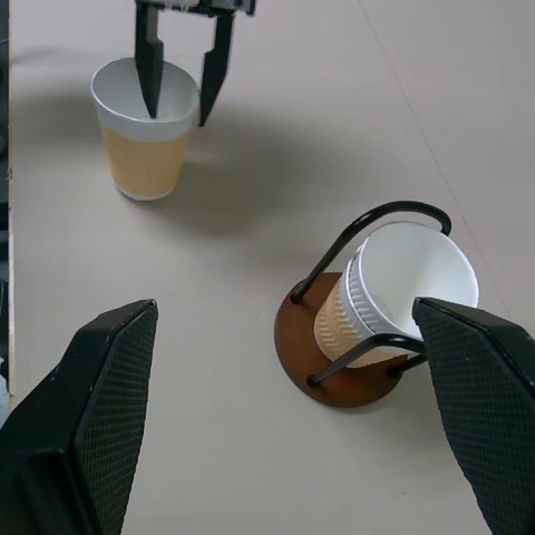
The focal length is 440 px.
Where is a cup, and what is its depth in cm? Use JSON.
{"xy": [145, 147], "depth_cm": 29.6}
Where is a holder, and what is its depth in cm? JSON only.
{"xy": [338, 385], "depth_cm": 31.5}
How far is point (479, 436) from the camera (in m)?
0.077
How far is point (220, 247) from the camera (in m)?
0.354
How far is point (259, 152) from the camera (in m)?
0.401
